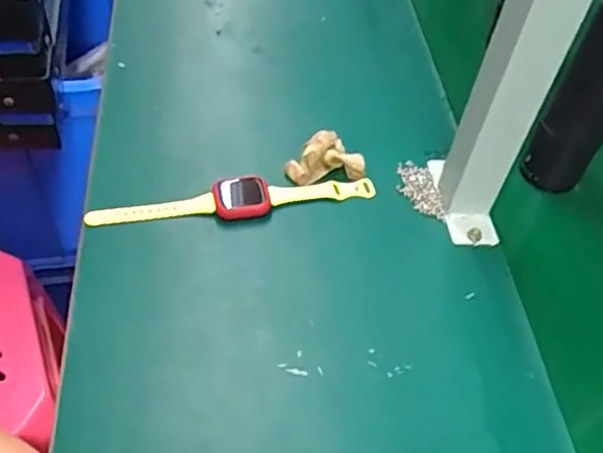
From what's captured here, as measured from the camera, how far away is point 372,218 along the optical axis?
21.39 inches

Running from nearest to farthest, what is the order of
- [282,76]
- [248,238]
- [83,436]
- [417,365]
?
1. [83,436]
2. [417,365]
3. [248,238]
4. [282,76]

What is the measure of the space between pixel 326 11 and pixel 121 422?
514mm

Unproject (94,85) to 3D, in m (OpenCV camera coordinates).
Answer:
(-0.231, -0.156, 0.709)

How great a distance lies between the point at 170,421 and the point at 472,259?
0.271 metres

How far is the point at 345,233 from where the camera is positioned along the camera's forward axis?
524mm

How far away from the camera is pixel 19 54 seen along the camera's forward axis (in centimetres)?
55.5

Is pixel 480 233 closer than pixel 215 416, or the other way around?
pixel 215 416

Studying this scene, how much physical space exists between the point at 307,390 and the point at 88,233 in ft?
0.716

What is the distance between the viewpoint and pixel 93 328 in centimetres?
45.4

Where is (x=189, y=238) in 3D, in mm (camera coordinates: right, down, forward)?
(-90, 10, 508)

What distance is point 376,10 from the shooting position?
0.736m

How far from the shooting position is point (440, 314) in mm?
491

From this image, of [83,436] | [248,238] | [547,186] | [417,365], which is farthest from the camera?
[547,186]

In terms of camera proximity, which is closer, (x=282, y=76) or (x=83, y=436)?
(x=83, y=436)

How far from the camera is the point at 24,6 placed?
0.520 metres

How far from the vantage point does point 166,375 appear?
0.440 meters

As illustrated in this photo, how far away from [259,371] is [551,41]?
29.2cm

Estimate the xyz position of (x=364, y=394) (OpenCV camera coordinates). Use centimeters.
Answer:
(4.4, 11.8, 44.2)

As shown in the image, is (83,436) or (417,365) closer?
(83,436)

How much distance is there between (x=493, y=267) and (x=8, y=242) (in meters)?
0.666

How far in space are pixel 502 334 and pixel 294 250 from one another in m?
0.170

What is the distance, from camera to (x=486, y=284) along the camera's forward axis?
1.684 ft
